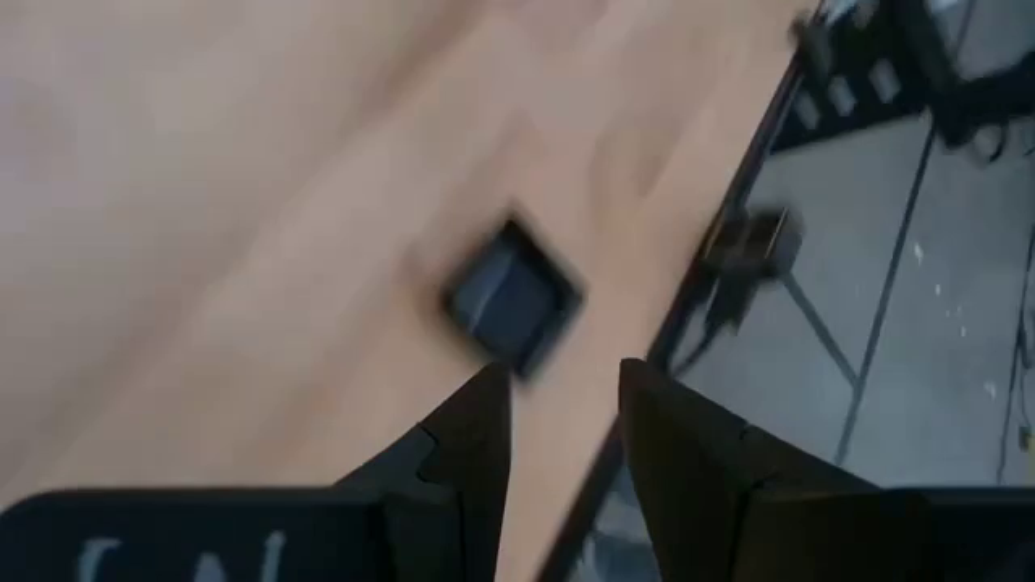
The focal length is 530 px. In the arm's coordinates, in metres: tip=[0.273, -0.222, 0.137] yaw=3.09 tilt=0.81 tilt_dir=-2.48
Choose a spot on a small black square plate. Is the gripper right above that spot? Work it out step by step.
Small black square plate: at (511, 299)
Going straight down, the gripper lands at: (343, 382)
Offset right in the picture ≈ 0.075 m
Offset up in the picture ≈ 0.038 m
Picture right, in the arm's axes = (cos(yaw), sin(yaw)) = (cos(3.09), sin(3.09)) = (-0.999, 0.052)
Picture up, in the arm's axes = (-sin(yaw), cos(yaw)) = (-0.052, -0.999)
Move = offset right × picture right + offset up × picture up = 0.075 × (-0.999, 0.052) + 0.038 × (-0.052, -0.999) = (-0.077, -0.034) m
Goal = tip + move = (0.273, -0.222) + (-0.077, -0.034) = (0.196, -0.256) m
Distance to move = √((-0.077)² + (-0.034)²) = 0.084 m
Lined up (within 0.02 m)? 0.084 ≥ 0.02, so no
